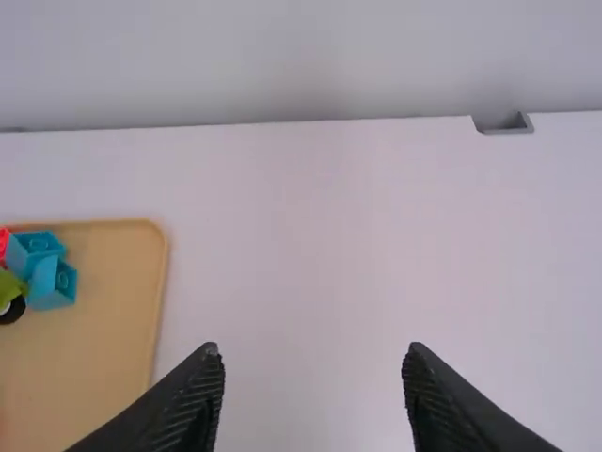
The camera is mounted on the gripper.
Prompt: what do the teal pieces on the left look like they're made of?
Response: they look like they're made of plastic.

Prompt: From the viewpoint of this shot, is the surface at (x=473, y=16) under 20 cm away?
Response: no

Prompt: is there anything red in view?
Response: yes, there's a bit of red at the left edge of the photo.

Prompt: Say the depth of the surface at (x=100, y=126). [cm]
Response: 43.5

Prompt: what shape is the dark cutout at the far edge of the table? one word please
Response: rectangular

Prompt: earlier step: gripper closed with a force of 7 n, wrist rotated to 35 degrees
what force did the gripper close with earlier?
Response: it closed with a force of 7 n.

